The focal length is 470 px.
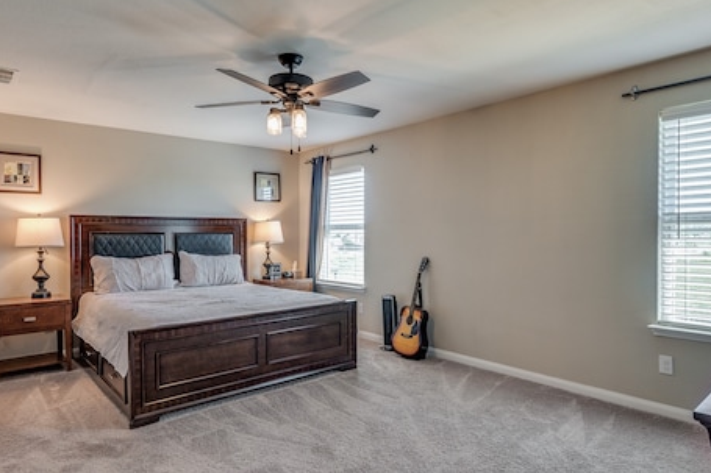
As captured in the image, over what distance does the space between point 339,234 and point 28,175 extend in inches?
135

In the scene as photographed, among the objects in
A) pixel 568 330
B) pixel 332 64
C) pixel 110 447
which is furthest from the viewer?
pixel 568 330

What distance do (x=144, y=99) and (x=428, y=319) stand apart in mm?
3401

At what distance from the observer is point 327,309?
13.8ft

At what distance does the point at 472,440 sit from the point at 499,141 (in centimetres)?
260

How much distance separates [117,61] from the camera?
3107mm

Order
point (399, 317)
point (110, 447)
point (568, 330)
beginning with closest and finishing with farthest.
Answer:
1. point (110, 447)
2. point (568, 330)
3. point (399, 317)

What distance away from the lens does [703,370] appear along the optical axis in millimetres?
3163

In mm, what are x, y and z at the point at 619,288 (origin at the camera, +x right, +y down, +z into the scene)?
(1943, 383, 3547)

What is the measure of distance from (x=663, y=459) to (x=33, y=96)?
5.17 meters

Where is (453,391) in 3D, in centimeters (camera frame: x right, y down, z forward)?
(78, 125, 378)

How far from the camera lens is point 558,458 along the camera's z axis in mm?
2686

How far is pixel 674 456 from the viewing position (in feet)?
8.90

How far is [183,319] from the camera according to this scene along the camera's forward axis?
11.1ft

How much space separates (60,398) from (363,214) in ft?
11.6

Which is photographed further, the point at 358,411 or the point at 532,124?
the point at 532,124

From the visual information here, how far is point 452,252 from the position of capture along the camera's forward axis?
4692 millimetres

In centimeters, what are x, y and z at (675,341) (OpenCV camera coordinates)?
(217, 71, 328)

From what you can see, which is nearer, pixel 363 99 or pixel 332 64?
pixel 332 64

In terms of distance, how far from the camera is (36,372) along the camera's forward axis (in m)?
4.17

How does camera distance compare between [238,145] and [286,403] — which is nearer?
[286,403]

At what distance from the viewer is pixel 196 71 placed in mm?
3307

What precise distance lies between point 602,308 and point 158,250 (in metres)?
4.36
